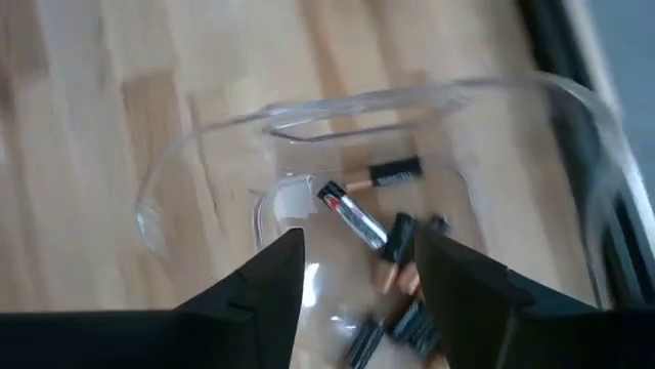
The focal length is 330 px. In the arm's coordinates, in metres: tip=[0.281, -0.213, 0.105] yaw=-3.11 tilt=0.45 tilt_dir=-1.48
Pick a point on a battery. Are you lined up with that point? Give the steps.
Battery: at (352, 213)
Going straight down, the gripper lands at: (355, 227)
Offset right in the picture: about -0.003 m
Offset up in the picture: about 0.009 m
Picture right, in the arm's axes = (cos(yaw), sin(yaw)) = (cos(-3.11), sin(-3.11)) = (-1.000, -0.032)
Picture up, in the arm's axes = (-sin(yaw), cos(yaw)) = (0.032, -1.000)
Move = offset right * picture right + offset up * picture up = -0.003 * (-1.000, -0.032) + 0.009 * (0.032, -1.000) = (0.003, -0.009) m
Goal = tip + move = (0.281, -0.213) + (0.003, -0.009) = (0.284, -0.222) m
Distance to move = sqrt(0.003^2 + (-0.009)^2) = 0.009 m
Lined up (within 0.02 m)? 0.009 < 0.02, so yes
